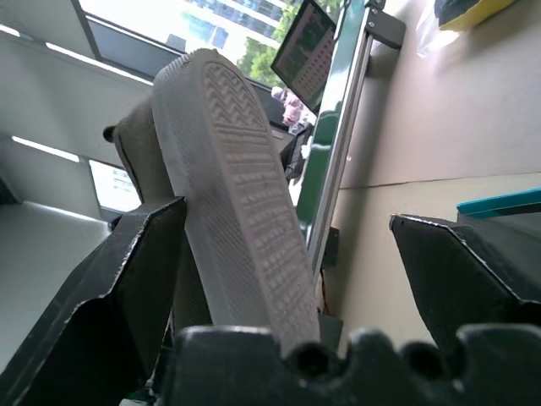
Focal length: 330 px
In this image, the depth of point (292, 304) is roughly 0.121m.
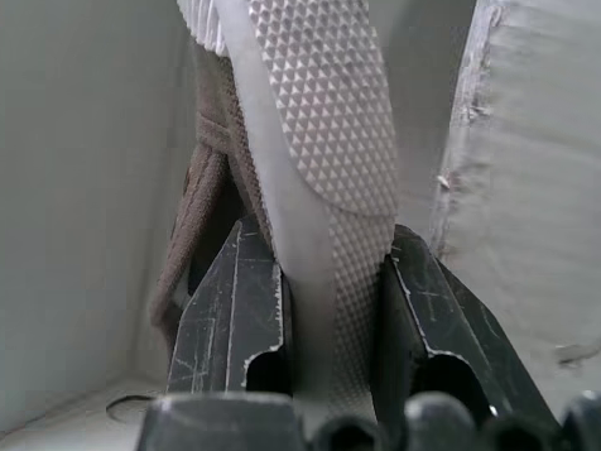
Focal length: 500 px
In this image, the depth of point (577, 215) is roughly 0.101m.
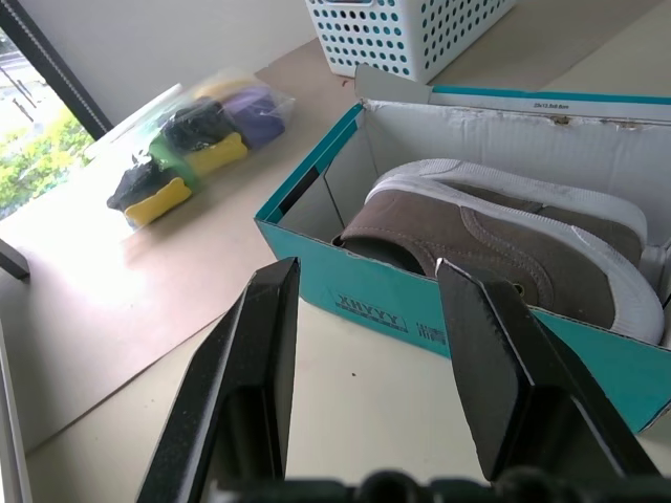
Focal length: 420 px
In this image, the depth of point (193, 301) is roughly 0.344m.
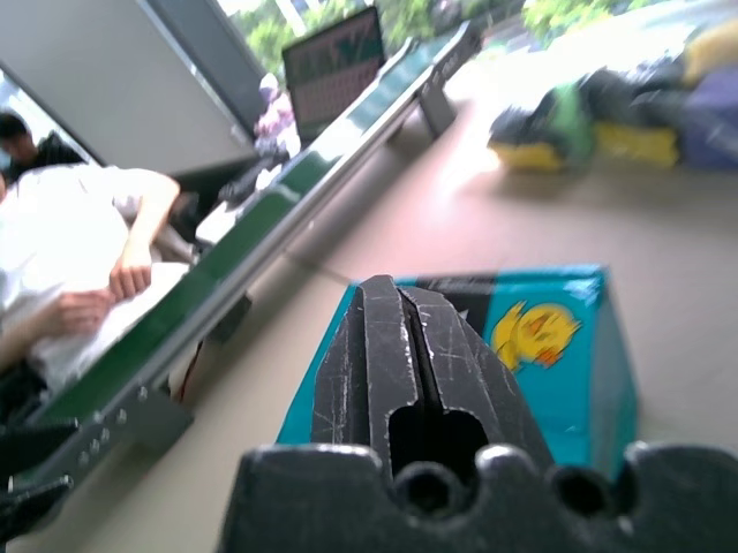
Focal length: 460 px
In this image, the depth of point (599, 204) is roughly 0.334m.
